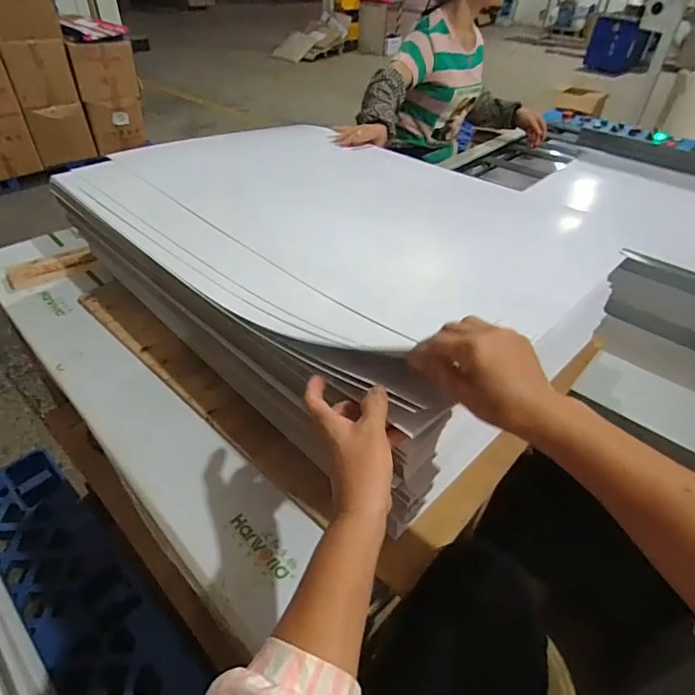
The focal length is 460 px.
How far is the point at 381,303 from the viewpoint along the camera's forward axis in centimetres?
69.0

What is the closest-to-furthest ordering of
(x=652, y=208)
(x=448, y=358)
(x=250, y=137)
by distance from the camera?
(x=448, y=358) → (x=250, y=137) → (x=652, y=208)

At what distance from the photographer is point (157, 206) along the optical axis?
78.9 cm

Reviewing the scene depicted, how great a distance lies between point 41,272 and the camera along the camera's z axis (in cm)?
91.1

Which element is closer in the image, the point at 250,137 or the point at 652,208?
the point at 250,137

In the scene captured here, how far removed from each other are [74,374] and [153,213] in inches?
11.37

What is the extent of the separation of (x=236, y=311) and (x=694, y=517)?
47.7 centimetres

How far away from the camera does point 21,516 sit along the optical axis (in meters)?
1.283

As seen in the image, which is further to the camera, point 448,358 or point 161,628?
point 161,628

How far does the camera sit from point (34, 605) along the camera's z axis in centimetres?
110.1

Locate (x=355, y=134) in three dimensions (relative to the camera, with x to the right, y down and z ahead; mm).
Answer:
(20, -496, 1073)

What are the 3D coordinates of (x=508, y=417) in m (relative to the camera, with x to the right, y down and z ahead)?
(0.124, 0.054, 0.357)

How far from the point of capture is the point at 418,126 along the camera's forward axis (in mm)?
1473

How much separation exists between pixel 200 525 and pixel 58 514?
920 mm

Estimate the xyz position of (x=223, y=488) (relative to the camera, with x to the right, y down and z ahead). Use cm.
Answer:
(-15.8, 18.0, 58.8)

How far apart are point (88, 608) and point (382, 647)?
98.2 centimetres

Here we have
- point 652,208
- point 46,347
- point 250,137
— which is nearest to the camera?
point 46,347

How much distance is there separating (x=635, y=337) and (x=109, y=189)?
1033 mm

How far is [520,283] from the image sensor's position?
2.378 ft

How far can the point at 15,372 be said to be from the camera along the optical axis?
1839mm

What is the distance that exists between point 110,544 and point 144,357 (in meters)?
0.709

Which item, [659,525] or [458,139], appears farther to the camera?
[458,139]

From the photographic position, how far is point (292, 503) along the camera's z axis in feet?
1.895
